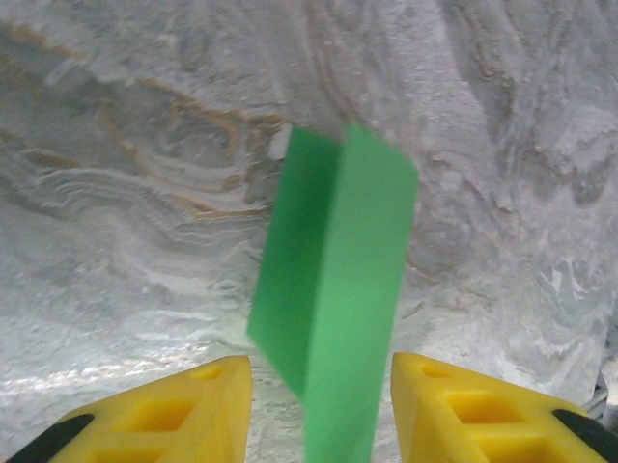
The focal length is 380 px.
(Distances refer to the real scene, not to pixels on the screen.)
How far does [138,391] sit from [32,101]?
0.10 metres

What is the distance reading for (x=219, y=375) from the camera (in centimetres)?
7.9

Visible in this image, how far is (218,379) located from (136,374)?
0.330ft

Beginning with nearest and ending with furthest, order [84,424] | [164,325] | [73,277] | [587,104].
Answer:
1. [84,424]
2. [73,277]
3. [164,325]
4. [587,104]

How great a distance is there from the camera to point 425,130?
0.771 feet

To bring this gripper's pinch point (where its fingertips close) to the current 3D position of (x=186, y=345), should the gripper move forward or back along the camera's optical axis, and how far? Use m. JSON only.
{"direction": "forward", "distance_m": 0.074}

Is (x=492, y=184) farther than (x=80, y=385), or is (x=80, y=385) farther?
(x=492, y=184)

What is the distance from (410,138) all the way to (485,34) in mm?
100

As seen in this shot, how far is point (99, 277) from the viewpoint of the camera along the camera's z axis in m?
0.14

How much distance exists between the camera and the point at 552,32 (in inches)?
12.06

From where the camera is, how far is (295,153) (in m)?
0.18

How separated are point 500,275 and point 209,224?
26.6 cm

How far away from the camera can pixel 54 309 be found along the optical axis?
0.441 feet

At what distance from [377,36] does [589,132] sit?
0.31m

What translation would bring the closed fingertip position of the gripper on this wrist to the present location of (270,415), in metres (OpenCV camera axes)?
(-0.024, 0.063, 0.110)

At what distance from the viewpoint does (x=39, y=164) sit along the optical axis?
124 millimetres

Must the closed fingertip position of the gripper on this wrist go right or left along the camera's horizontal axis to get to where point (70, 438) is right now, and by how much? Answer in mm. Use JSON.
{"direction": "left", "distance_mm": 39}

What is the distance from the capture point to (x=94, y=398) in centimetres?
14.8

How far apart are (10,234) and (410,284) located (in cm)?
21.3

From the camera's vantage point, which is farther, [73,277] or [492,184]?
[492,184]

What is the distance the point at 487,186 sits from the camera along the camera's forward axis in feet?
0.95

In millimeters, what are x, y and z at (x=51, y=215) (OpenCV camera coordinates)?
(-90, -6, 129)

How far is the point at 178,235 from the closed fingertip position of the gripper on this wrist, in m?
0.09

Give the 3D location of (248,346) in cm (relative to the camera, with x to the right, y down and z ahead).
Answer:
(-3.2, 5.7, 18.6)

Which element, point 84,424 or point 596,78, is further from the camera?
point 596,78

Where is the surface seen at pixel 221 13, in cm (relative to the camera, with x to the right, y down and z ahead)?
(-3.7, -8.7, 15.0)

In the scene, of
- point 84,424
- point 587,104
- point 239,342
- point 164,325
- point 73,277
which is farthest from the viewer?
point 587,104
